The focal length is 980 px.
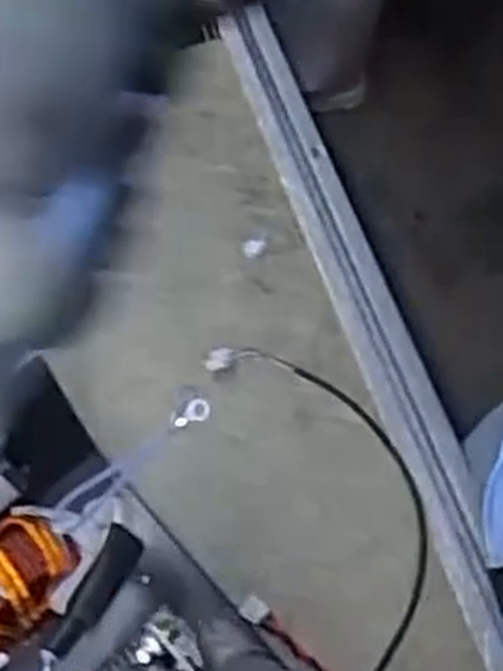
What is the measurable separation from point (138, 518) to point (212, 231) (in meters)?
0.201

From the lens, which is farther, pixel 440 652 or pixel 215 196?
pixel 215 196

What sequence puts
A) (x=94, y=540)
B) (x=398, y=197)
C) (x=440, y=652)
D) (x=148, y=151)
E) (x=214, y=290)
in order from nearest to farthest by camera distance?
(x=148, y=151), (x=94, y=540), (x=440, y=652), (x=214, y=290), (x=398, y=197)

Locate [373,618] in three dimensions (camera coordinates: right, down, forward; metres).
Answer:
(0.067, 0.158, 0.599)

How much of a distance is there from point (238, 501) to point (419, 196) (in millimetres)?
912

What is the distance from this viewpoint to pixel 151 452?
63.0cm

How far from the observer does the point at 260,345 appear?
66.2cm

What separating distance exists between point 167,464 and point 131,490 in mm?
28

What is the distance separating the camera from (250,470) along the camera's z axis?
63.3 centimetres

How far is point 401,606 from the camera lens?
59.9 centimetres

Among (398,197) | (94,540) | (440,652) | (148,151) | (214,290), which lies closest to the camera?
(148,151)

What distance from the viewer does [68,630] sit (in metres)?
0.494

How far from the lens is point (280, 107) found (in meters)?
0.732

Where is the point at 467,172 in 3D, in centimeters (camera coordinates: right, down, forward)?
(33.0, -25.1, 152.2)

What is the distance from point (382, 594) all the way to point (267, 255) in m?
0.229

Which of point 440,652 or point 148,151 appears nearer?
point 148,151

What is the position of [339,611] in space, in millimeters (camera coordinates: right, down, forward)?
(49, 156, 604)

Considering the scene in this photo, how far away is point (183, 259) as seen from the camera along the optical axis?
0.674 m

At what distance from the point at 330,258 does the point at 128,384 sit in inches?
6.68

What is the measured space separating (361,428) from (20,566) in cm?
23.2

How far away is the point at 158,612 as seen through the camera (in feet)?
1.979

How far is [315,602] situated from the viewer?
606 millimetres

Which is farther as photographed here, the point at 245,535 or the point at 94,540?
the point at 245,535
